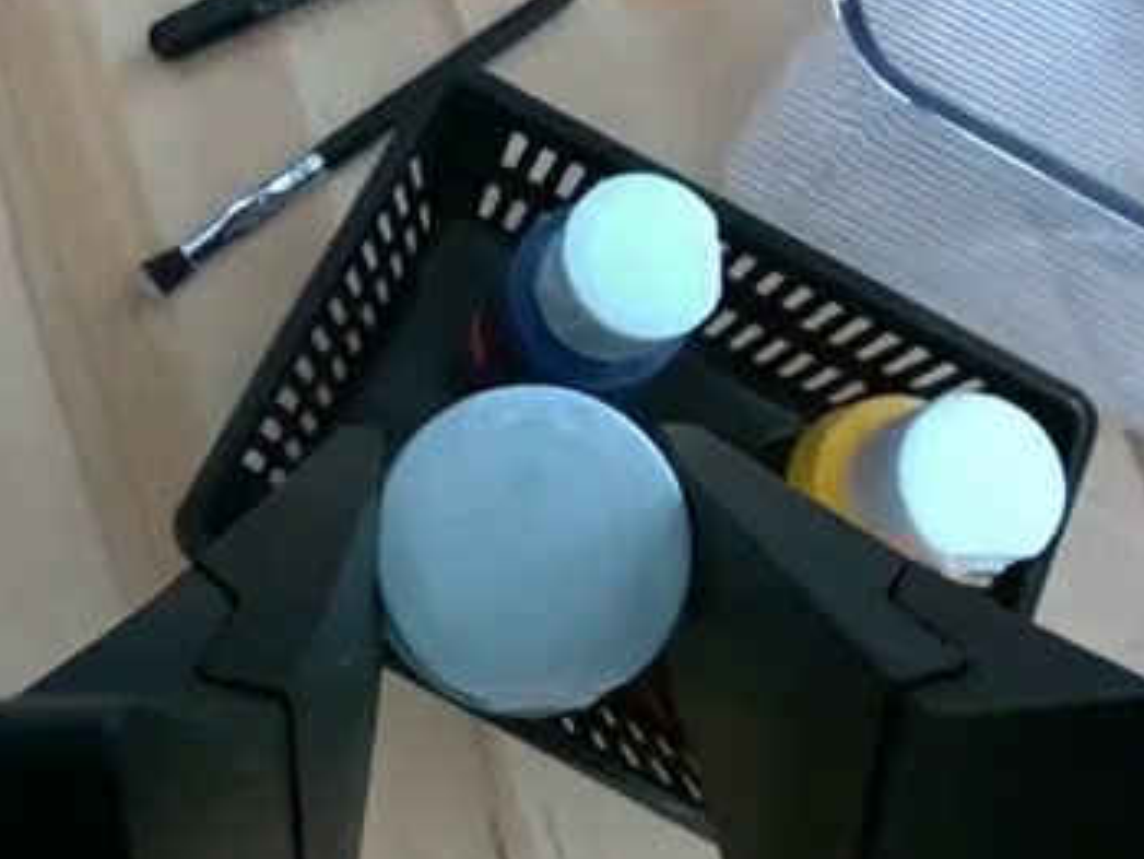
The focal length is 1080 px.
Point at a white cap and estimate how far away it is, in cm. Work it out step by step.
Location: (532, 522)
Opposite edges: (534, 388), (534, 713)
Size in the image = 713 − 388 = 325 px
Physical size ≈ 2.7 cm
Distance from the camera = focal length × physical size / size in the image = 1080 × 2.7 / 325 = 9.0 cm
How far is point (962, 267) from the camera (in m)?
0.280
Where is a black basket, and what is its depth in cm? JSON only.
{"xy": [811, 342], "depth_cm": 24.1}
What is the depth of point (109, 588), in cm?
24.2
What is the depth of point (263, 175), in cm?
26.7
